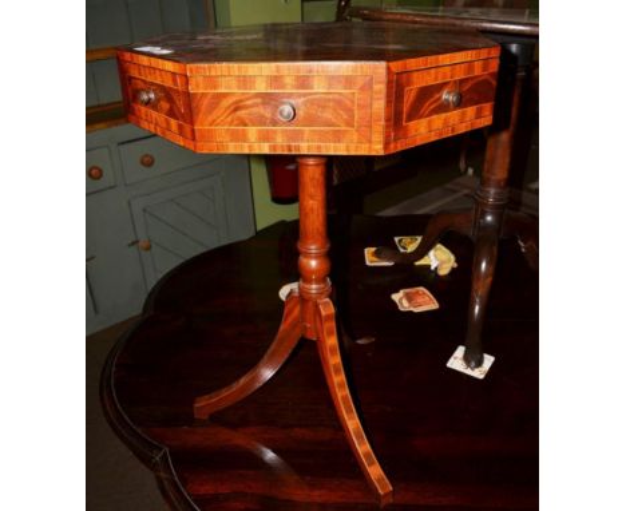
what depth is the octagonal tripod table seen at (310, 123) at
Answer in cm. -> 113.3
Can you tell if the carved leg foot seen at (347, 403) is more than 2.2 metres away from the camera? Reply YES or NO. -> NO
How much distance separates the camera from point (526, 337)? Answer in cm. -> 163.7
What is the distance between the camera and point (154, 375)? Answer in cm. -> 155.5
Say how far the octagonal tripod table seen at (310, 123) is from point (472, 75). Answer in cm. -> 24.6
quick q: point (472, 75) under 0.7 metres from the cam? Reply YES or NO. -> NO
